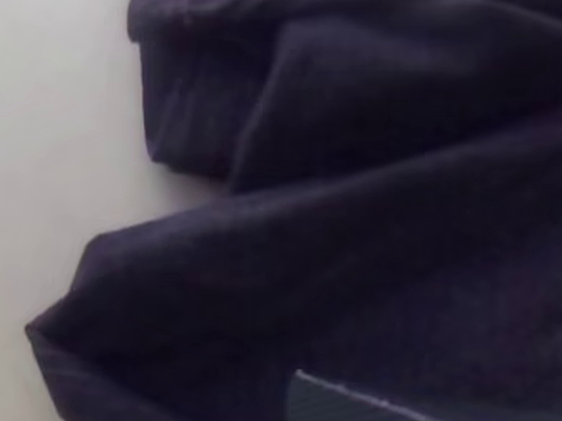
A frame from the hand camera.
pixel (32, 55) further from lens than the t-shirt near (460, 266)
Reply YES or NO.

YES.

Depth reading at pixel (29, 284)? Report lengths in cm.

20.8cm.

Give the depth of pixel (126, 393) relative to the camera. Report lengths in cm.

18.4cm.

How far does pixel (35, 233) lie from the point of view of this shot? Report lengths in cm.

21.2cm.

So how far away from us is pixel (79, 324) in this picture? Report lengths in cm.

18.2cm.

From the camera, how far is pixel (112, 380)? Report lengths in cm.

18.5cm.

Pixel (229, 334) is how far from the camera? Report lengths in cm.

18.4cm.

